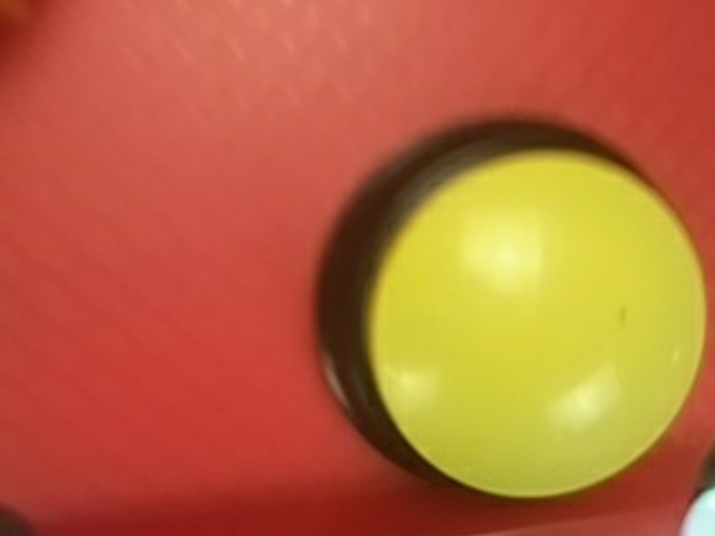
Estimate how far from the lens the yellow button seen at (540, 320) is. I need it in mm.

~169 mm

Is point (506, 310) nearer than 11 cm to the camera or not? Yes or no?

no

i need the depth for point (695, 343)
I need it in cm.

~17.7 cm

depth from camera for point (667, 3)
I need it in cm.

~20.0 cm

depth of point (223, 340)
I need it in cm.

~19.8 cm

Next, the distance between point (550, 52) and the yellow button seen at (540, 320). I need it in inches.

~2.7 in

